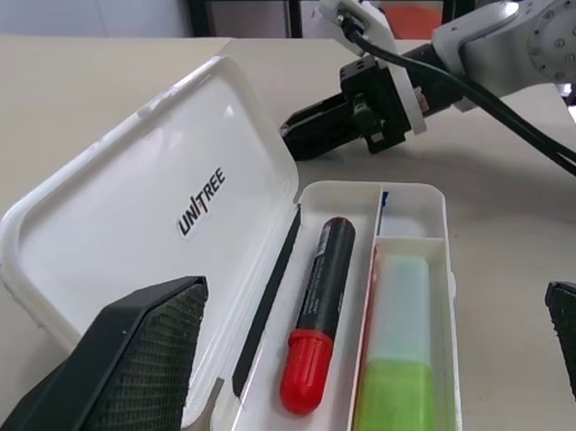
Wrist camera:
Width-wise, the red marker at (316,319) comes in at 0.017 metres.
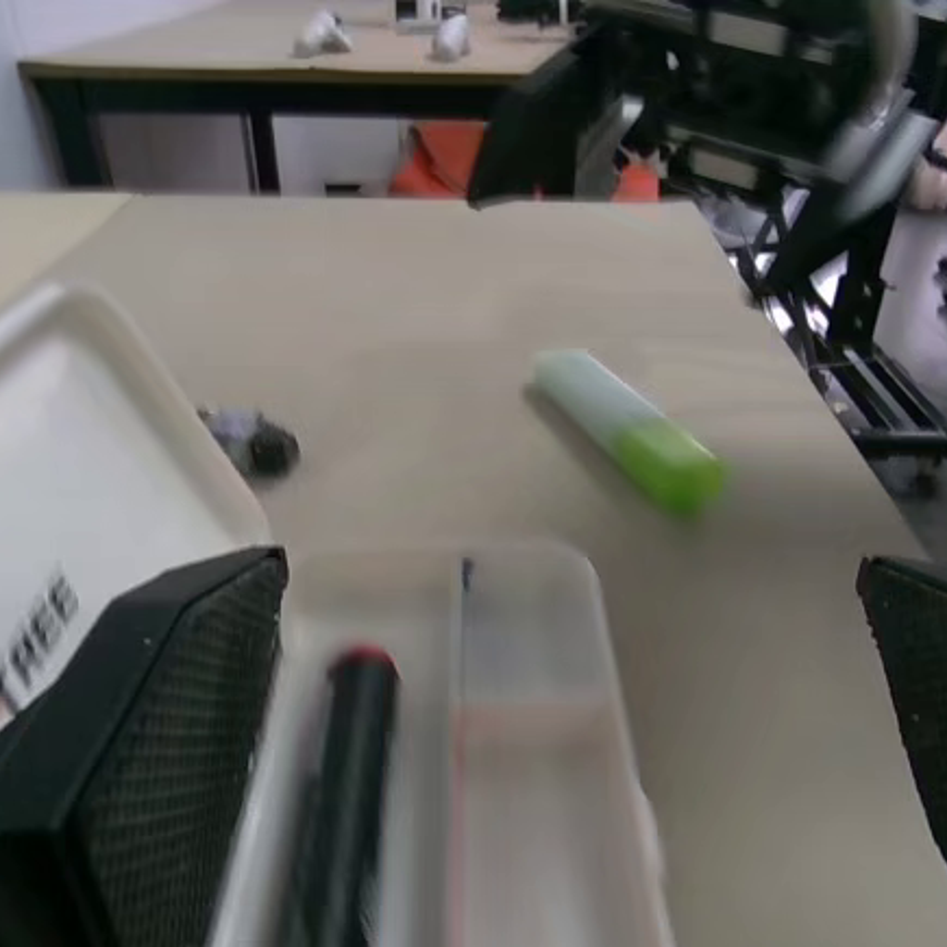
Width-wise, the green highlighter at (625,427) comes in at 0.025 metres.
